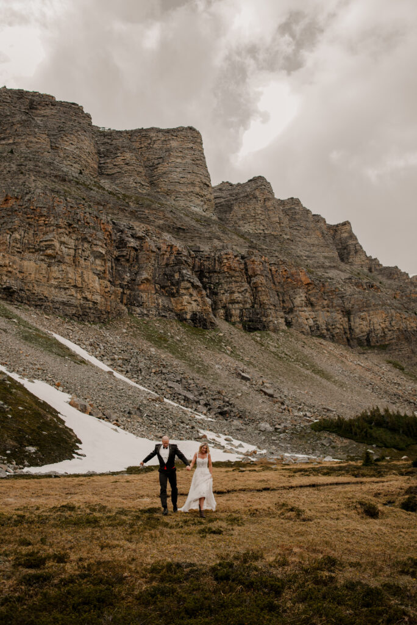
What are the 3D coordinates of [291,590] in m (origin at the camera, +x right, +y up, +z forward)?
(1.29, -4.32, 5.62)

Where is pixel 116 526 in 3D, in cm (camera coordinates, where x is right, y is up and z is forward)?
(-214, -497, 841)

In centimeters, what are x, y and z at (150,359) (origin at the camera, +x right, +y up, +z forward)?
(-666, -540, 4131)

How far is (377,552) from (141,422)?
20950mm

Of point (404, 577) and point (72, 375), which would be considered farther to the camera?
point (72, 375)

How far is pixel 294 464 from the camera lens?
24000 millimetres

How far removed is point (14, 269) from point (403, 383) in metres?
64.4

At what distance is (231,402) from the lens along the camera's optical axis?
3728 centimetres

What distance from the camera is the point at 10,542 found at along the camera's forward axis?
6875 mm

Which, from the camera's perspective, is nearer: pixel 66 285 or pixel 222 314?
pixel 66 285

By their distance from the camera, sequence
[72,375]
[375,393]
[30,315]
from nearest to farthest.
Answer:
[72,375] < [30,315] < [375,393]

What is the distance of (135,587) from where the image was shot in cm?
545

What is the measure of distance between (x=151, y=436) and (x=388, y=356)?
65310 mm

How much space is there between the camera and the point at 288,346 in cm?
6269

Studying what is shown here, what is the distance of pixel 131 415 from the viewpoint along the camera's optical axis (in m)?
26.8

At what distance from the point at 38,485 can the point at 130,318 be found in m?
39.3

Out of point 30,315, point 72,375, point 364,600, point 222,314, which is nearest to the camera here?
point 364,600

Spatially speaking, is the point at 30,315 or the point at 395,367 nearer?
the point at 30,315

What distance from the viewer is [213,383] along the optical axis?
4100 cm

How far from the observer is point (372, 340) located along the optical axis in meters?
78.6

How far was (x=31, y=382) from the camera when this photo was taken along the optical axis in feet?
81.5

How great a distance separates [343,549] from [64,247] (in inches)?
1875

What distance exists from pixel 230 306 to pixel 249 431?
122 ft
